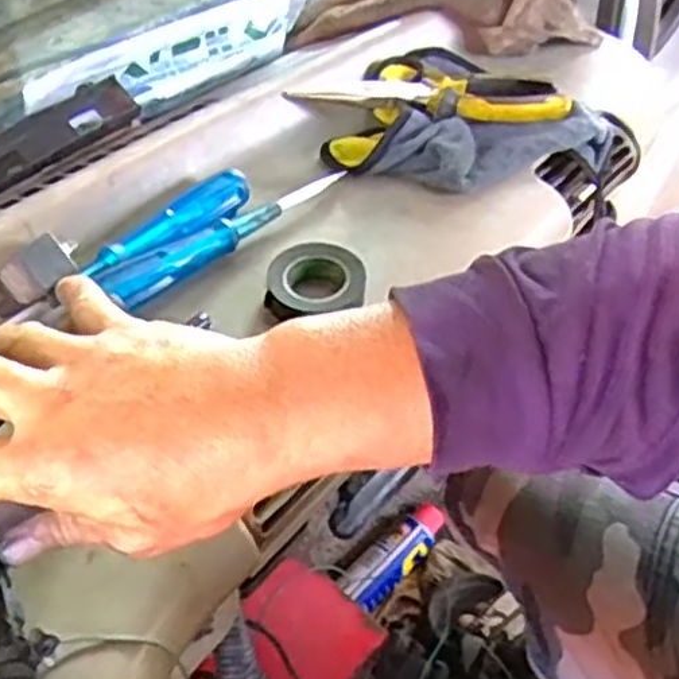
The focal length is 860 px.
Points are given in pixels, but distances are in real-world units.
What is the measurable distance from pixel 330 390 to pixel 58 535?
129mm

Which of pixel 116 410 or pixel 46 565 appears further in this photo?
pixel 46 565

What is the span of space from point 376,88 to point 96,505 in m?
0.373

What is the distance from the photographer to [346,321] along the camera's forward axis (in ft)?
1.110

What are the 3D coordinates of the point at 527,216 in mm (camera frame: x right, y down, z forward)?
(124, -81, 568)

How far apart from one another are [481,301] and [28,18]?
1.934 m

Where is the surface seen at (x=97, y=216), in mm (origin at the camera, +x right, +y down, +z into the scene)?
(-145, -74, 511)

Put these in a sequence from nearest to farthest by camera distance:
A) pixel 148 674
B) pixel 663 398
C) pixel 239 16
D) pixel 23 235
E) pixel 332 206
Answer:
pixel 663 398 → pixel 148 674 → pixel 23 235 → pixel 332 206 → pixel 239 16

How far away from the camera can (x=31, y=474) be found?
320 mm

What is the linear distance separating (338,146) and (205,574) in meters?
0.297

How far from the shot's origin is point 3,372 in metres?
0.341

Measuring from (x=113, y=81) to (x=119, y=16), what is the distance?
1.605 meters

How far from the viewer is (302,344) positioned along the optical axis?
33.2 centimetres

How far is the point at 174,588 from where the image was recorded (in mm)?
390

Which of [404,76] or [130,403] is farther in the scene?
[404,76]

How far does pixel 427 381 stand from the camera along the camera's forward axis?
32.0 centimetres

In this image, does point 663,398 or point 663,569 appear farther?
point 663,569

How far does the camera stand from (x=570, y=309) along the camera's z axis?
1.069ft

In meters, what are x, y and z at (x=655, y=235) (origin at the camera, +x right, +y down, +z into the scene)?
(0.121, -0.040, 0.333)

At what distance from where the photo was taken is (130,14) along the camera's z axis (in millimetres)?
2021

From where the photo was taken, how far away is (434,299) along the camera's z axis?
33.5 cm

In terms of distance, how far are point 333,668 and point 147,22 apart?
1.644 metres

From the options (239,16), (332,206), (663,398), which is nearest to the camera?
(663,398)
